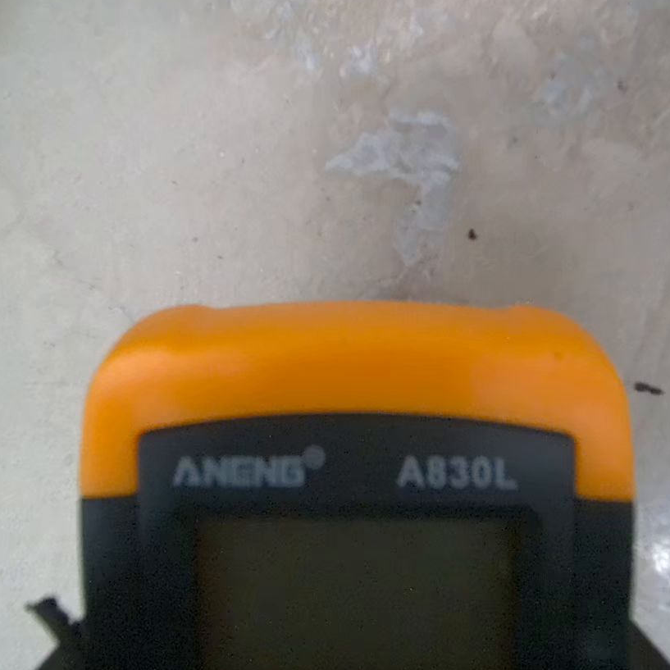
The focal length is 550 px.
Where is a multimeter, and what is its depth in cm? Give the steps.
Pixel: (356, 477)
Edge pixels: (81, 542), (631, 542)
Size in pixels = 631 − 81 = 550 px
True size ≈ 6.8 cm
Depth = focal length × true size / size in pixels = 550 × 6.8 / 550 = 6.8 cm
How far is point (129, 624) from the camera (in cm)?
6.9
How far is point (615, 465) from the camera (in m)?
0.068
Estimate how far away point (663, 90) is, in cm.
12.1
